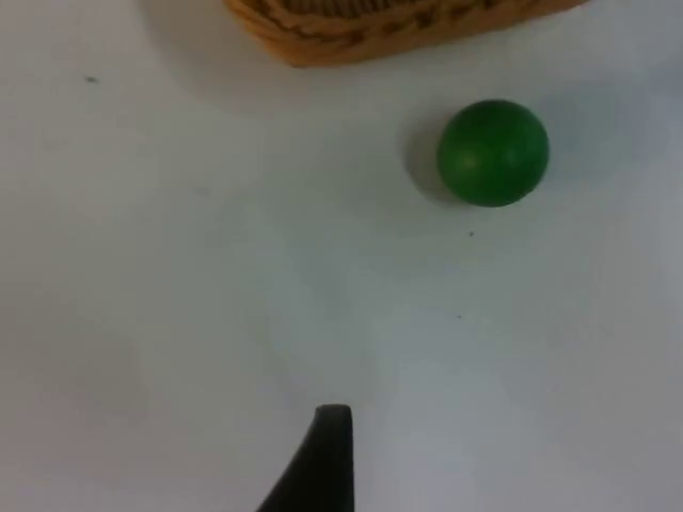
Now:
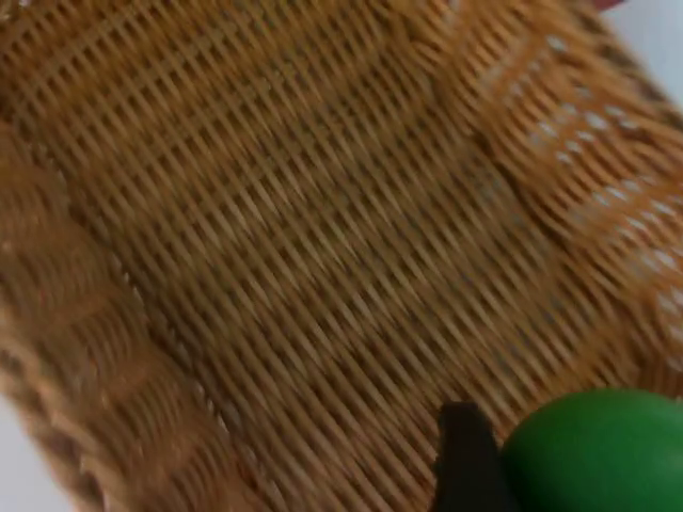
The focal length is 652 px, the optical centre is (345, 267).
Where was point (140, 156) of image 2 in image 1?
out of view
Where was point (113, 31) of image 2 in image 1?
out of view
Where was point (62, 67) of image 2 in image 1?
out of view
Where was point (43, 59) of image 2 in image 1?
out of view
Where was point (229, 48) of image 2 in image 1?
out of view
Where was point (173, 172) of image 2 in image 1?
out of view
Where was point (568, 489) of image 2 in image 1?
moved
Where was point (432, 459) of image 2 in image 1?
on the gripper
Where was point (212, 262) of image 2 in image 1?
out of view
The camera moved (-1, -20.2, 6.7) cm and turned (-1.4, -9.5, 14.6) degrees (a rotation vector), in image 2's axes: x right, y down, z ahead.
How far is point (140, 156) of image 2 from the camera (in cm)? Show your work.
Match in image 1: out of view, so can't triangulate
Depth by eye: about 22.2 cm
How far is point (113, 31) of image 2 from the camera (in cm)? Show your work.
Match in image 1: out of view, so can't triangulate
Depth by eye: about 23.2 cm
